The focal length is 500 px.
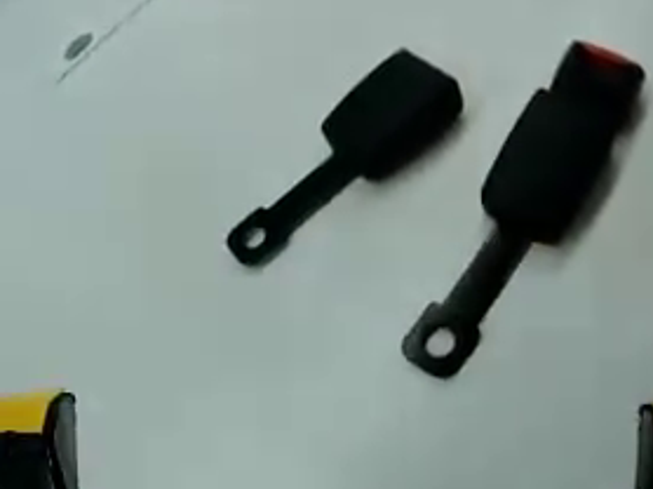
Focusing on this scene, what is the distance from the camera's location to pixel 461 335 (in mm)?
227

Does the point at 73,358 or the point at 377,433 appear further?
the point at 73,358

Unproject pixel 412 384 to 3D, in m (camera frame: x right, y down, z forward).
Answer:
(0.039, 0.067, 0.227)

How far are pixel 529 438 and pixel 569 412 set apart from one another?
0.070 feet

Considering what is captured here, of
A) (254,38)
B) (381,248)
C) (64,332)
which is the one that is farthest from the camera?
(254,38)

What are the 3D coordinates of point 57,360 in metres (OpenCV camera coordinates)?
(-0.177, 0.083, 0.291)

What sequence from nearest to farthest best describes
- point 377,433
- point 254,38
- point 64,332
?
point 377,433 < point 64,332 < point 254,38

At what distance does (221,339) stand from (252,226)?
0.068 metres

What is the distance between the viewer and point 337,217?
280mm

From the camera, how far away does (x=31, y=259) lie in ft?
1.112

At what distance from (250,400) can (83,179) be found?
230mm

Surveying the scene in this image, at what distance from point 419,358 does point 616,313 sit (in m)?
0.098

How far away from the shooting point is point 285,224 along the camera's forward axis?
282 mm

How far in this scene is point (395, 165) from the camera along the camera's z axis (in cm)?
28.3

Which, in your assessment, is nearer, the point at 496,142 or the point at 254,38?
the point at 496,142

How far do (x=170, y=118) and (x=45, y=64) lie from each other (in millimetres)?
258

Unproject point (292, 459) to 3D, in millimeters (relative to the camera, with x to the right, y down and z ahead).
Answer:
(-17, 105, 227)

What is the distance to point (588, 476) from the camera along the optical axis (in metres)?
0.184

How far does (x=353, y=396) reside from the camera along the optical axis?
0.233 metres

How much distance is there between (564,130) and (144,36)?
1.297 ft

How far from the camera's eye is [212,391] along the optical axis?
25.4 cm

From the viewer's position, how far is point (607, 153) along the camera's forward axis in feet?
0.744

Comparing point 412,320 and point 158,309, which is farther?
point 158,309
